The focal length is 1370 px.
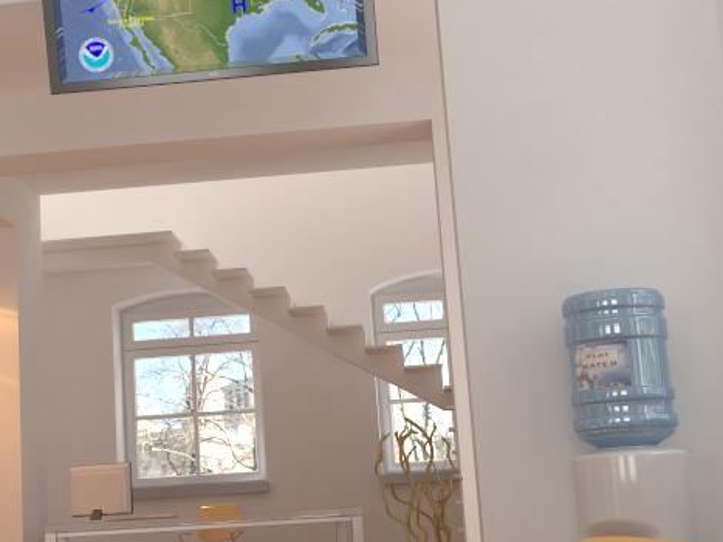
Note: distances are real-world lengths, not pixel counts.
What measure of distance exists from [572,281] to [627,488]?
37.0 inches

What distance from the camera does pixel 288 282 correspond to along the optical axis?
12.1 m

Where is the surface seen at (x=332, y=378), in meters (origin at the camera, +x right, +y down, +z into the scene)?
(-0.26, 0.93, 11.94)

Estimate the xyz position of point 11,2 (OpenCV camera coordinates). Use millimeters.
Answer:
(-1521, -1169, 5854)

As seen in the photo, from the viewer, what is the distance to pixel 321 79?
828 centimetres

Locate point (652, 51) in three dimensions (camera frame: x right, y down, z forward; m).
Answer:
(1.18, -0.90, 5.68)

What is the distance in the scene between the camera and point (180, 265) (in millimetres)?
11485

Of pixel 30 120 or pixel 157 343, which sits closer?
pixel 30 120

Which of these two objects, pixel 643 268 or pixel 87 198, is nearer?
pixel 643 268

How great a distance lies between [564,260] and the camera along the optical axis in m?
5.56

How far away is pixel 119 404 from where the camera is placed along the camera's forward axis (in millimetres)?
12182

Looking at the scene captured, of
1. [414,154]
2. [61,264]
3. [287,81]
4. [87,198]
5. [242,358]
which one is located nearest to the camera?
[287,81]

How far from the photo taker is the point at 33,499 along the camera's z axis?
1027cm

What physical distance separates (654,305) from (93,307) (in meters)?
7.82

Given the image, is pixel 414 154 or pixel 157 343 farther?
pixel 157 343

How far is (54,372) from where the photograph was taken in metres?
12.1

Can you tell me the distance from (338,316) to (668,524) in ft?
23.7

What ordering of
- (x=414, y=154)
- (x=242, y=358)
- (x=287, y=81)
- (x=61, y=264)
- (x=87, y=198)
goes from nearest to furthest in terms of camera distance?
1. (x=287, y=81)
2. (x=414, y=154)
3. (x=61, y=264)
4. (x=87, y=198)
5. (x=242, y=358)

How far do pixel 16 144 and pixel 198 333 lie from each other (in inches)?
239

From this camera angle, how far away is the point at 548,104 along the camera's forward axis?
5.67 meters

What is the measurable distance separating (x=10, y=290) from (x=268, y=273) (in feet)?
8.65

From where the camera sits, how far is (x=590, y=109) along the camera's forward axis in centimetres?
566

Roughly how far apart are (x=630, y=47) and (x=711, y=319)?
1154 mm
